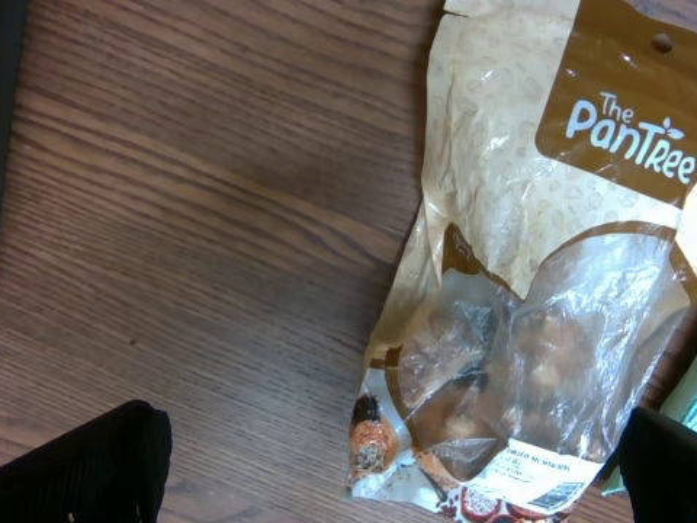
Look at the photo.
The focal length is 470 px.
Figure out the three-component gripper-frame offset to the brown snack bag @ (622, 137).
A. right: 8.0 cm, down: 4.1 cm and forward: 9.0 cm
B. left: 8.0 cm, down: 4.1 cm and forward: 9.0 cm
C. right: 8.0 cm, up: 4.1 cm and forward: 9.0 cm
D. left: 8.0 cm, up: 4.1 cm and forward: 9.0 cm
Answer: C
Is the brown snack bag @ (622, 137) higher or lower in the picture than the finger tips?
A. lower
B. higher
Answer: B
